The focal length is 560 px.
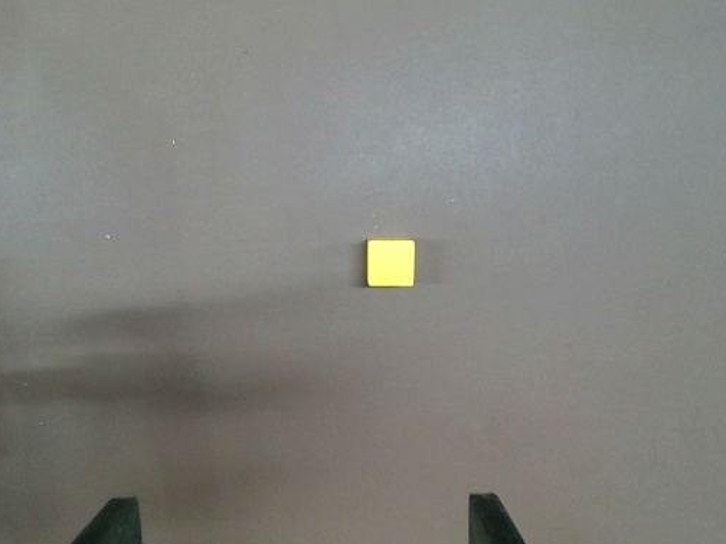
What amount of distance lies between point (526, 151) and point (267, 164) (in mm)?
297

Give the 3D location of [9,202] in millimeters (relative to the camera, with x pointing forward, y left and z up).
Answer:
(651, 423, 84)

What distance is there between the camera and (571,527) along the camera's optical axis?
70.4 cm

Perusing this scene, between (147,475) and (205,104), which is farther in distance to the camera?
(147,475)

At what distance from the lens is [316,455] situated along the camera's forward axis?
2.267ft

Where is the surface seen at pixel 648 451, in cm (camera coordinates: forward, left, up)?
(69.2, -35.6, -22.4)

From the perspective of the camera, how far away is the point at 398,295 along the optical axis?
2.190 feet

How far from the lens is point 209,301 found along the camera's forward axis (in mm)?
667

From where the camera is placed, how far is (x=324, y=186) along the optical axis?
0.652m

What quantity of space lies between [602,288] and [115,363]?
1.962 feet

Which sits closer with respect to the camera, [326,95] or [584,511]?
[326,95]

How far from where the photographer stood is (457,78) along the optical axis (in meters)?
0.638

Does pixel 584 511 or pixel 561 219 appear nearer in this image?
pixel 561 219

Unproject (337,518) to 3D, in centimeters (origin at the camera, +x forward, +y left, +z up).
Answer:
(70.1, 3.3, -31.9)

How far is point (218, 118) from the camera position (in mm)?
642

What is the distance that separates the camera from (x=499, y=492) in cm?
69.8

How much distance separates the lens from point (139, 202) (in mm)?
653

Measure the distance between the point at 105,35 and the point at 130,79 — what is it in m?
0.055

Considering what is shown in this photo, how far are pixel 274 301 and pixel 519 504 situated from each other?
403mm

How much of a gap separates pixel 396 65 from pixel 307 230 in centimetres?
21.1

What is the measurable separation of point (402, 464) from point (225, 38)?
1.798ft
